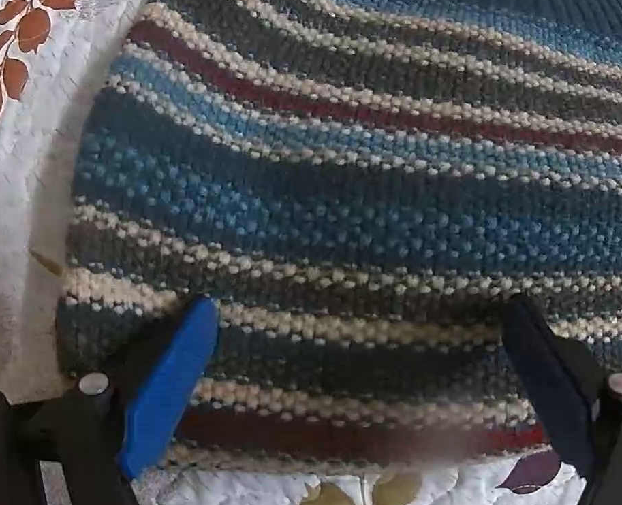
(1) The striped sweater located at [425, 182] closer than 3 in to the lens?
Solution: No.
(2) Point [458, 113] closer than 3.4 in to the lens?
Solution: No.
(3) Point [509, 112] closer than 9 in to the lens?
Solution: Yes.
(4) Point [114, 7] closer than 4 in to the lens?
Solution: No.
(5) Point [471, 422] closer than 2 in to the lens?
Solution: No.
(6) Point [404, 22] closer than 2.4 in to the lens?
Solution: No.
